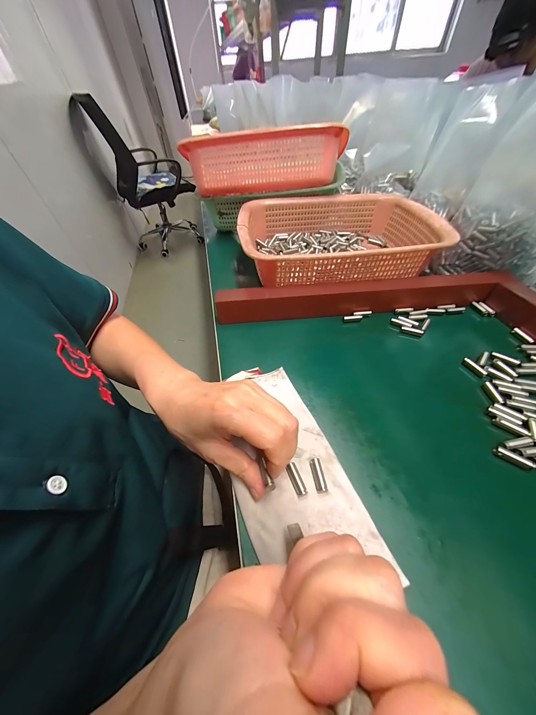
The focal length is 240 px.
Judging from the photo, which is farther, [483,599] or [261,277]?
[483,599]

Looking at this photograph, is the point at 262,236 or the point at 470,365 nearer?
the point at 470,365

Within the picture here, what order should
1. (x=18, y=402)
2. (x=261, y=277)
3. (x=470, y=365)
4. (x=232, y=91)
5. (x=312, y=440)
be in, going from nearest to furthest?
(x=18, y=402) < (x=312, y=440) < (x=470, y=365) < (x=261, y=277) < (x=232, y=91)

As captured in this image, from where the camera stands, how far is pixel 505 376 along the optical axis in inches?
9.81

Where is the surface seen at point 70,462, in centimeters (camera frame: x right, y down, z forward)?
(-12.2, 6.5, 14.7)

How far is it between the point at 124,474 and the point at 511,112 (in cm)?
57.1

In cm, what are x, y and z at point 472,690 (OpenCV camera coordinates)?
(28.3, 46.2, 33.0)

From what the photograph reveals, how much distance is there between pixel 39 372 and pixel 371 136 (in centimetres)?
69.6

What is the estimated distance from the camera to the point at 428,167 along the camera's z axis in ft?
1.309

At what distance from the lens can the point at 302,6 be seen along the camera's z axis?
96.2cm

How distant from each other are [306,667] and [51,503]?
14.2 cm

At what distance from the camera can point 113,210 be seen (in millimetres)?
2056

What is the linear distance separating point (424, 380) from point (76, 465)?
21.80 inches

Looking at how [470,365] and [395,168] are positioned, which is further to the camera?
[395,168]

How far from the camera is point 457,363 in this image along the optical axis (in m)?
0.433

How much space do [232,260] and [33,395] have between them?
0.451m

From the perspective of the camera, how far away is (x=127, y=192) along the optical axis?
6.029 ft

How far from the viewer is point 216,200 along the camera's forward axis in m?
0.459

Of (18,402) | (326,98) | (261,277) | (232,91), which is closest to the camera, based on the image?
(18,402)

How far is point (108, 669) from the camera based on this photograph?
0.557 feet

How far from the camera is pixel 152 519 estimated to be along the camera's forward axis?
0.723ft

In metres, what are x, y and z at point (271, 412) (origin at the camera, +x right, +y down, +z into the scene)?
(0.003, 0.039, 0.170)

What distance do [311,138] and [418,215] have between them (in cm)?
21.1
